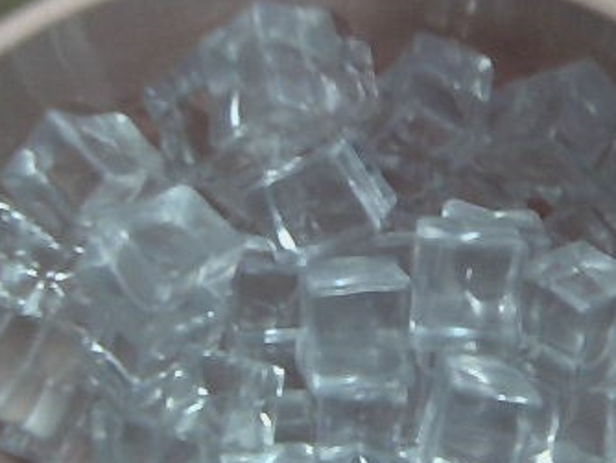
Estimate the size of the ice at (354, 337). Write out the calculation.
Physical size ≈ 2.9 cm
Endpoints: (354, 257), (354, 395)
Apparent size = 395 - 257 = 138 px
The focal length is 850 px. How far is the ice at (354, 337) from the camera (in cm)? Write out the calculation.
Distance from the camera = focal length · physical size / apparent size = 850 · 2.9 / 138 = 17.9 cm
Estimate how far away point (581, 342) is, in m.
0.176
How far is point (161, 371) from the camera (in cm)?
18.0
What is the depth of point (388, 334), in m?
0.176
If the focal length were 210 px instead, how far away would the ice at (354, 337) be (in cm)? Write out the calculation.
Distance from the camera = focal length · physical size / apparent size = 210 · 2.9 / 138 = 4.4 cm
